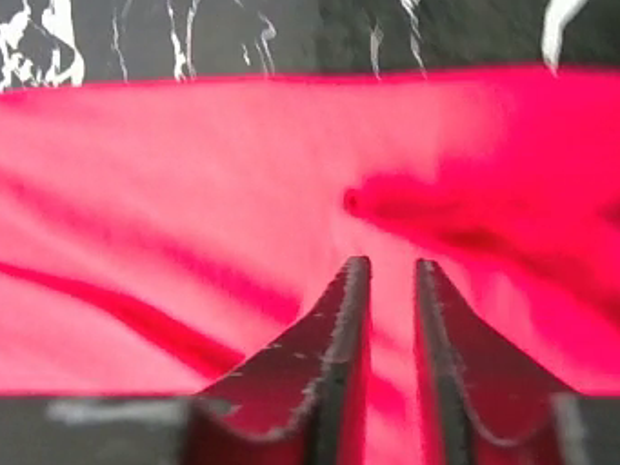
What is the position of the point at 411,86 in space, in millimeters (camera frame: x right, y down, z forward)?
(27, -39, 187)

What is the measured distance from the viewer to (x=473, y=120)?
174mm

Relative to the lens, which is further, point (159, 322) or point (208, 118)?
point (159, 322)

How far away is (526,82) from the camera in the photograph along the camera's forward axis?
167 millimetres

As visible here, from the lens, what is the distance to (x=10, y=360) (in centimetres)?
32.8

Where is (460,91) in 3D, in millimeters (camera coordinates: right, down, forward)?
(38, -36, 177)

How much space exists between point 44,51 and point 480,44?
0.18 meters

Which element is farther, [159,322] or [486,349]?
[159,322]

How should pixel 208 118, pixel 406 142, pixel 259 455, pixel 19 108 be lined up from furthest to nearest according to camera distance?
pixel 19 108 > pixel 208 118 > pixel 406 142 > pixel 259 455

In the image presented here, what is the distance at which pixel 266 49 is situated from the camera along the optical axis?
0.714 ft

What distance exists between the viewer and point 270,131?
0.22m

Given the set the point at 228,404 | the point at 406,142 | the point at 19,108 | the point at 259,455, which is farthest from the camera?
the point at 19,108

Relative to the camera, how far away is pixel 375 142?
19.5cm

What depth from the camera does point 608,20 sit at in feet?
0.51

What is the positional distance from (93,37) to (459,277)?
16.6 centimetres

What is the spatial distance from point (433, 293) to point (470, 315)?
1.2 centimetres

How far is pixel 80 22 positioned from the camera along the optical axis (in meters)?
0.27

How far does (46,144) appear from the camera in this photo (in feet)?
0.95

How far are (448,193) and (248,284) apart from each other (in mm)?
83

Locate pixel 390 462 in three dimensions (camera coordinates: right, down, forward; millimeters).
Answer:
(24, 67, 211)

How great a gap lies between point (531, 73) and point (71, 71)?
0.18 metres

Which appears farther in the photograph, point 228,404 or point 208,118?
point 208,118

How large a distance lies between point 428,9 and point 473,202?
5.3cm
